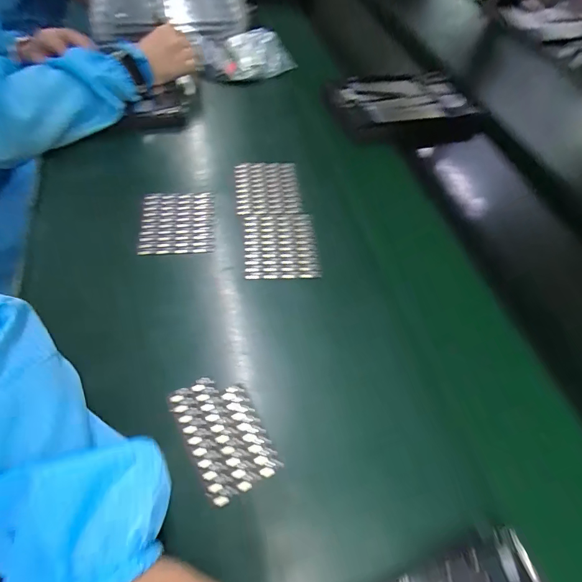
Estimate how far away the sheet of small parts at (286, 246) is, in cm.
45.5
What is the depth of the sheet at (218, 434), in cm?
32.3
